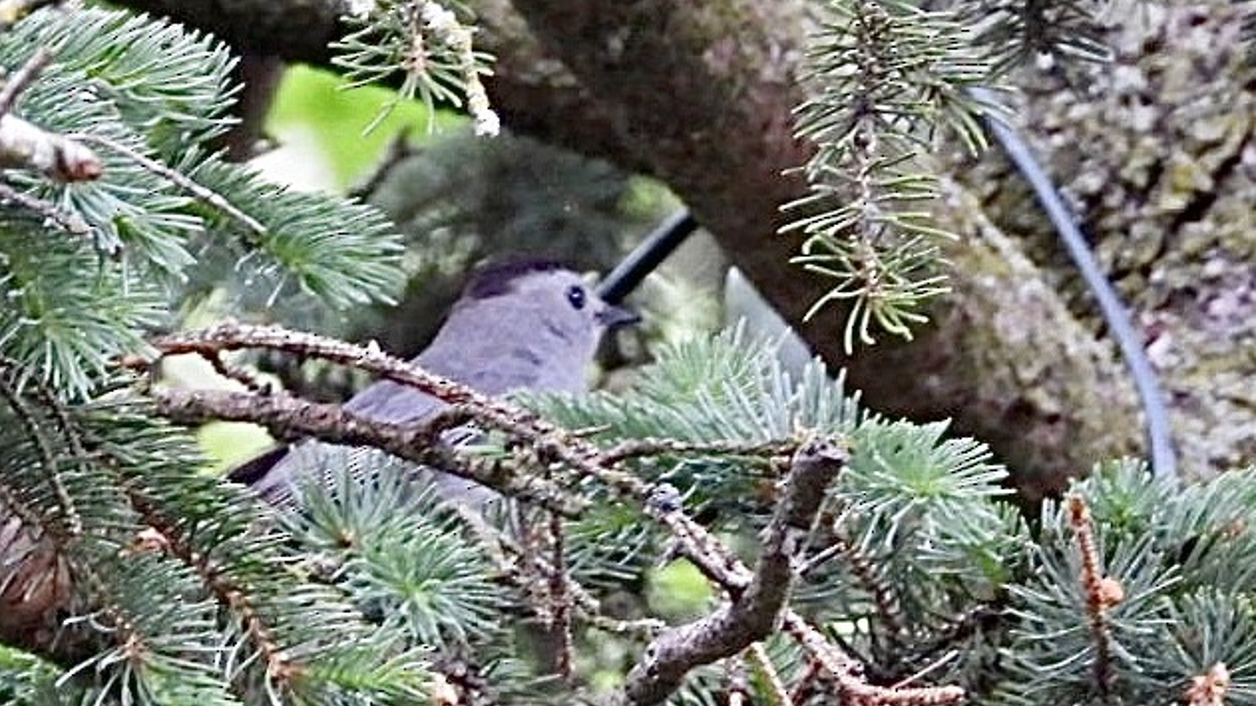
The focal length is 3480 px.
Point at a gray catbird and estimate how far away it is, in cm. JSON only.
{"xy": [476, 354], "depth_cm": 98.1}
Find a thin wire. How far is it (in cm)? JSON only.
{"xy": [1095, 285], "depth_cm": 87.3}
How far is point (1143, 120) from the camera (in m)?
0.889
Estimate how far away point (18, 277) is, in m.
0.594
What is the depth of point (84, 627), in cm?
63.1
